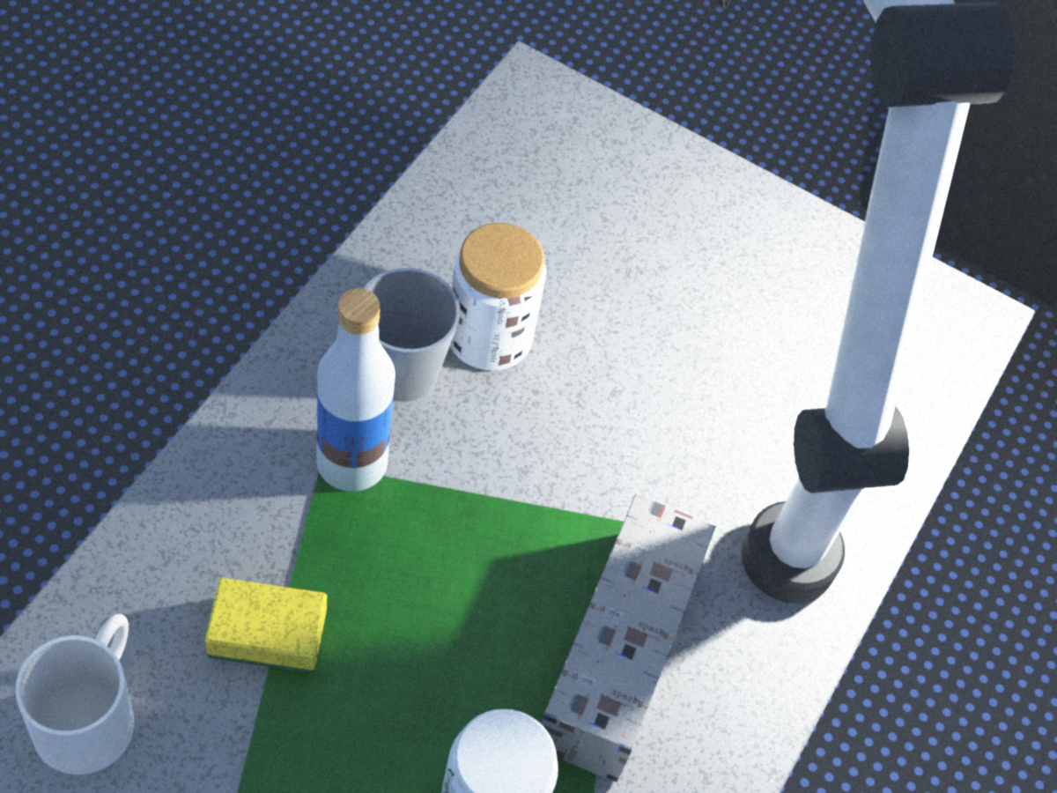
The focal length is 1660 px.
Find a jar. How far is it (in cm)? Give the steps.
Position in the image: (497, 295)
Edges: (452, 287), (538, 305)
Apparent size = sqrt((538 - 452)**2 + (305 - 287)**2) = 88 px
True size ~ 7.5 cm
Depth = focal length * true size / apparent size = 1660 * 7.5 / 88 = 141.5 cm
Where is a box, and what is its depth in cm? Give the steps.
Position in the image: (626, 637)
Edges: (575, 764), (676, 510)
Apparent size = sqrt((676 - 575)**2 + (764 - 510)**2) = 273 px
True size ~ 21.7 cm
Depth = focal length * true size / apparent size = 1660 * 21.7 / 273 = 131.9 cm
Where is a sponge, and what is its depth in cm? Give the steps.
Position in the image: (266, 626)
Edges: (211, 617), (322, 633)
Apparent size = sqrt((322 - 211)**2 + (633 - 617)**2) = 112 px
True size ~ 8.7 cm
Depth = focal length * true size / apparent size = 1660 * 8.7 / 112 = 128.9 cm
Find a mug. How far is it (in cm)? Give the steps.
Position in the image: (77, 699)
Edges: (70, 636), (78, 773)
Apparent size = sqrt((78 - 70)**2 + (773 - 636)**2) = 137 px
True size ~ 10.5 cm
Depth = focal length * true size / apparent size = 1660 * 10.5 / 137 = 127.2 cm
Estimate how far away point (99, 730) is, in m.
1.20
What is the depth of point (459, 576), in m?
1.37
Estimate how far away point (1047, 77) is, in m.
2.24
